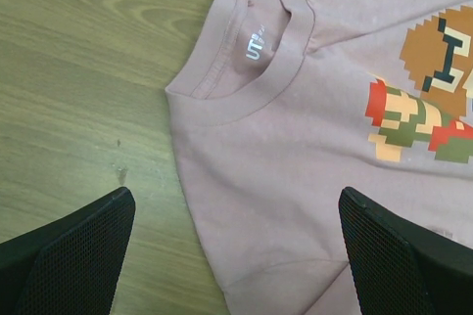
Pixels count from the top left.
What is the distance between the camera and the pink cloth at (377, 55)? Give it in millimeters. Use a full sentence.

The scene depth at the pink cloth is 331 mm.

Would you need to slide right to line up with the pink cloth?

Yes

